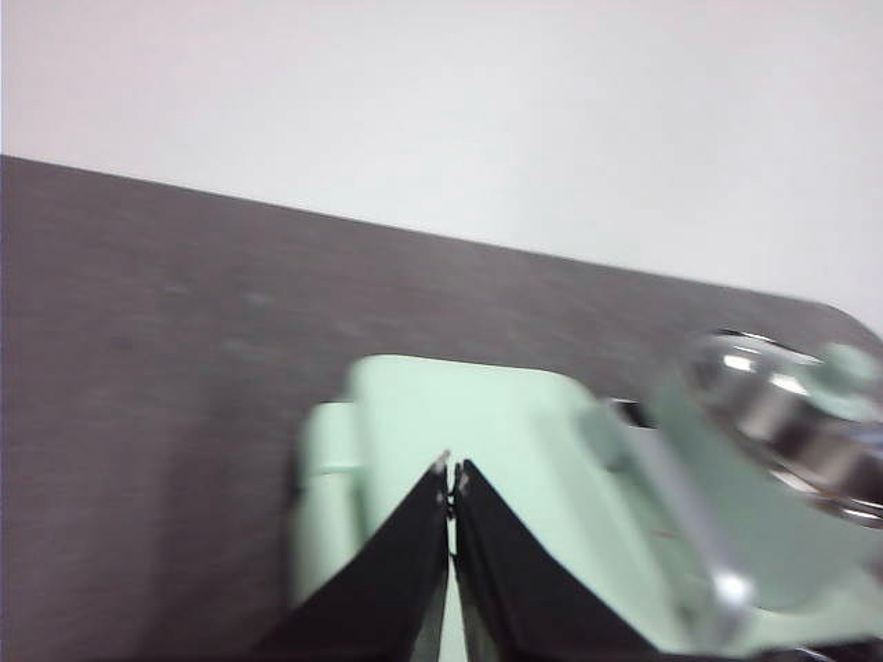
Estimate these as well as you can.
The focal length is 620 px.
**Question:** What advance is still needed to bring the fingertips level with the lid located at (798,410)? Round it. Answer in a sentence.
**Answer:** For the fingertips to be even with the lid located at (798,410), the arm must advance 22 centimetres.

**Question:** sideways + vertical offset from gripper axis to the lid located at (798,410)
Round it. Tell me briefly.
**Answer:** Move 20 centimetres right and 10 centimetres down.

